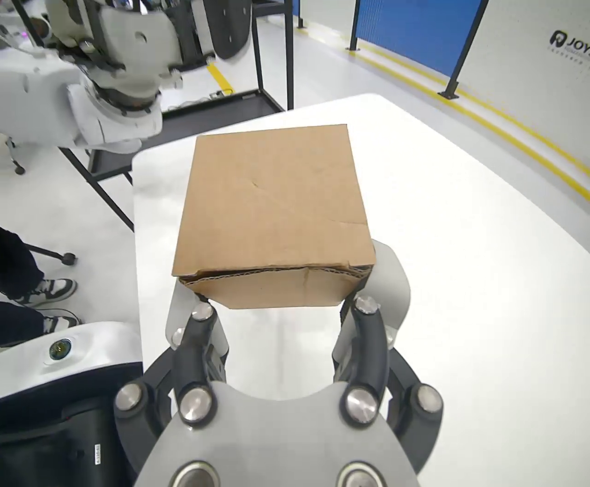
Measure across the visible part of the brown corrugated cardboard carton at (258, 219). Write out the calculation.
Actual size ≈ 7.3 cm
Edge pixels: (181, 224), (364, 213)
Size in pixels = √((364 − 181)² + (224 − 213)²) = 183 px
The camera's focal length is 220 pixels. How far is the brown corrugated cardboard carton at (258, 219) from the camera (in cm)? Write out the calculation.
Distance = focal length × actual size / size in pixels = 220 × 7.3 / 183 = 8.8 cm
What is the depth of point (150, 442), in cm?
6.0
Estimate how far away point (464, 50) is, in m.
1.517
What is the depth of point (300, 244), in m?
0.081
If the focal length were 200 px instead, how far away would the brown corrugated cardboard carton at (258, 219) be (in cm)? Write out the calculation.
Distance = focal length × actual size / size in pixels = 200 × 7.3 / 183 = 8.0 cm
